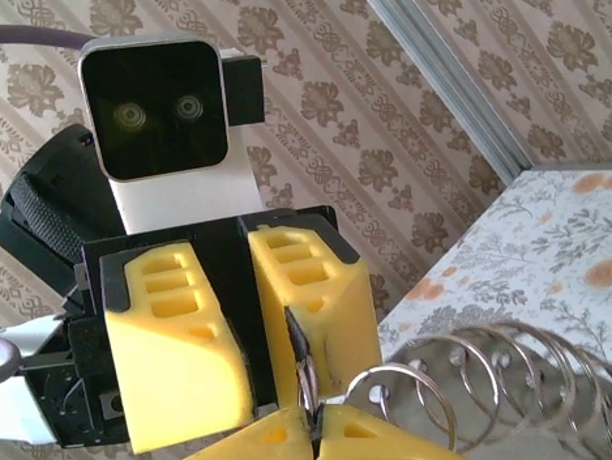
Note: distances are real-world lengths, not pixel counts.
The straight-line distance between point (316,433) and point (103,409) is 5.0 inches.
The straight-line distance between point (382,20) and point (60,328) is 26.3 inches.
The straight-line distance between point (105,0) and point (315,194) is 15.3 inches.
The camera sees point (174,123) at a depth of 6.7 inches.
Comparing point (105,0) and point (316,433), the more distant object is point (105,0).
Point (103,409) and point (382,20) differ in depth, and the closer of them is point (103,409).
